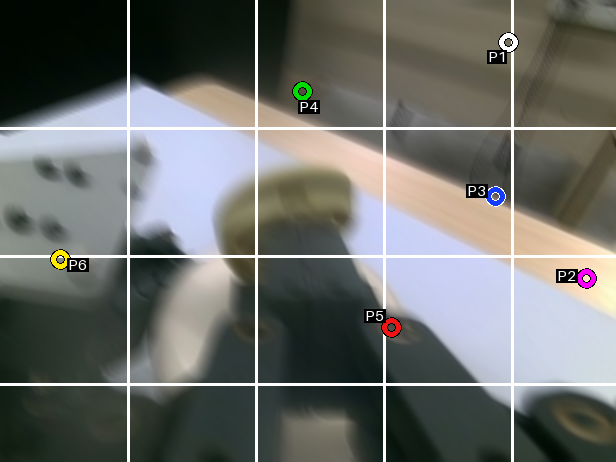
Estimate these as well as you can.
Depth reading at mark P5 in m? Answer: approximately 0.07 meters
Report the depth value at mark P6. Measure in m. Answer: approximately 0.08 meters
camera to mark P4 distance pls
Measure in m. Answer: approximately 1.99 meters
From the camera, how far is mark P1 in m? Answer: approximately 1.26 meters
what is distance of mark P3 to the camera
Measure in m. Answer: approximately 1.53 meters
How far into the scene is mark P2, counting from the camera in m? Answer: approximately 0.37 meters
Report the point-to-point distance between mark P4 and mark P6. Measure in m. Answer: approximately 2.01 meters
